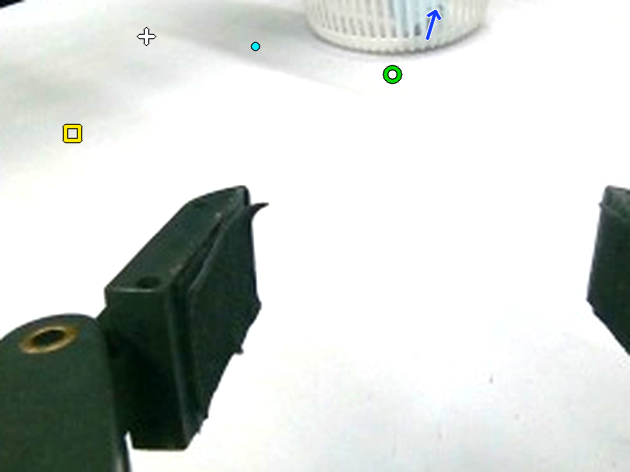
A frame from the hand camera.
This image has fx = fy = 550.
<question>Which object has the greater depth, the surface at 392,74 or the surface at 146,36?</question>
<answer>surface at 146,36</answer>
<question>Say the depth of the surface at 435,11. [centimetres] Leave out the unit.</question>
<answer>30.9</answer>
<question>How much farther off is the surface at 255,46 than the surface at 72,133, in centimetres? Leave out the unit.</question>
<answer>5.4</answer>
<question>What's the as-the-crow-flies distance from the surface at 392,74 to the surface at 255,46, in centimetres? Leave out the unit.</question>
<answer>11.3</answer>
